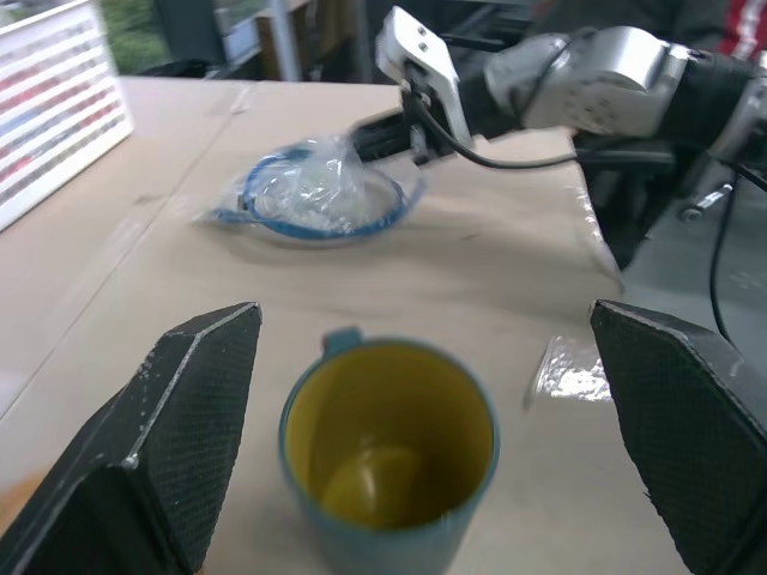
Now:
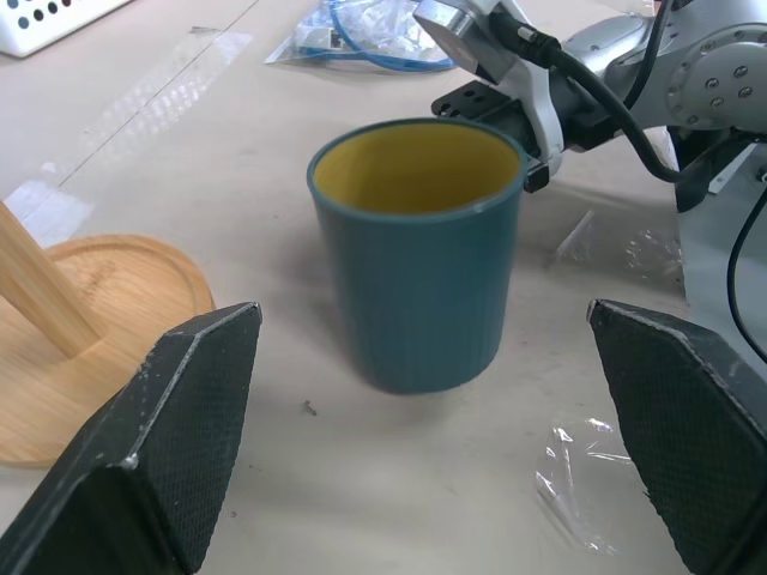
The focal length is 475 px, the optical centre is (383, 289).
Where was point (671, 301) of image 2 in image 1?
hidden
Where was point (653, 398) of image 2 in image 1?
on the gripper
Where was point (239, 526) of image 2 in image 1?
out of view
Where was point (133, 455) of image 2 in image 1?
on the gripper
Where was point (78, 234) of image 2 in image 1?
[39, 467]
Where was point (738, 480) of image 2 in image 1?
on the gripper
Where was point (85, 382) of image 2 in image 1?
out of view
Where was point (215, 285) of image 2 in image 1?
hidden
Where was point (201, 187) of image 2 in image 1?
hidden
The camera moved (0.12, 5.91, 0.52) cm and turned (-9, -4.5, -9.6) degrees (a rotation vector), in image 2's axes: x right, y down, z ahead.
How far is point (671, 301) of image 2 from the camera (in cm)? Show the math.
In image 1: hidden, so can't triangulate
Estimated depth ≈ 25.6 cm
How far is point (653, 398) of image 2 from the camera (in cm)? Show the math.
In image 1: it moves with the camera, so can't triangulate
Estimated depth ≈ 7.7 cm
